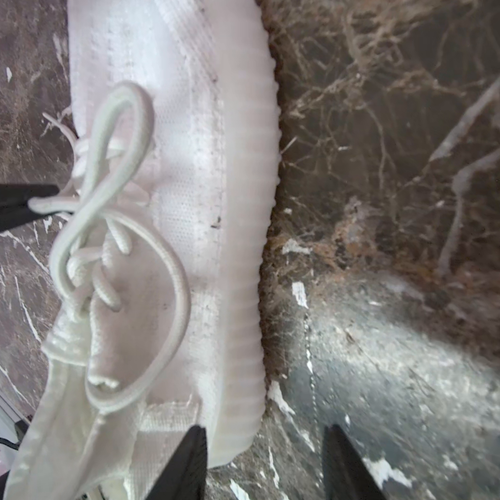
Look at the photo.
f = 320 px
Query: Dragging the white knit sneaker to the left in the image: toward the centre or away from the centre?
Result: Away from the centre
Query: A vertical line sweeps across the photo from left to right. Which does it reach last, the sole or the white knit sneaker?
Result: The sole
